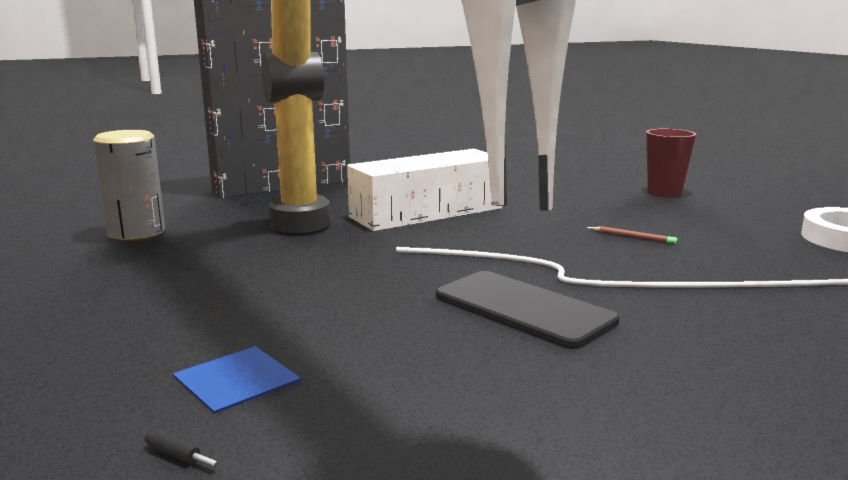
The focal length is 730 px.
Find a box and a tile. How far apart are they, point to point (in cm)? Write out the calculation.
Box: at (419, 189), depth ≈ 91.4 cm
Tile: at (235, 378), depth ≈ 54.8 cm
Gap in the image plane ≈ 21.5 cm
Depth gap = 91.4 − 54.8 = 36.6 cm
Total distance = √(gap in the image plane² + depth gap²) = √(21.5² + 36.6²) = 42.4 cm
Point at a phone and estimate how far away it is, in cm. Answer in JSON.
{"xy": [529, 308], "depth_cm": 65.5}
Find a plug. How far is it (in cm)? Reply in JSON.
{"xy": [177, 449], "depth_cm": 45.0}
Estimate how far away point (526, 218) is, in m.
0.948
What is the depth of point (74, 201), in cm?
102.8
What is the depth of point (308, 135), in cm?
86.5
